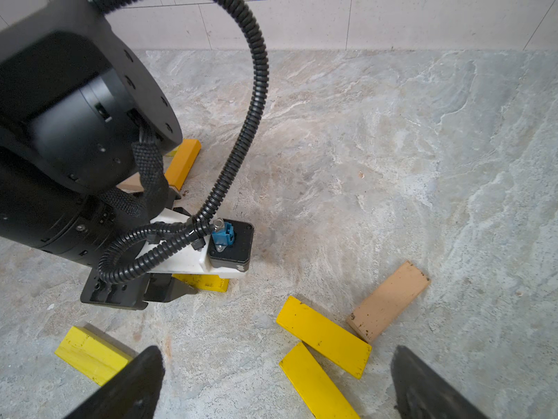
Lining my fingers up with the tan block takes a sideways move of 115 millimeters right.
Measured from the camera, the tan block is 236 millimeters away.
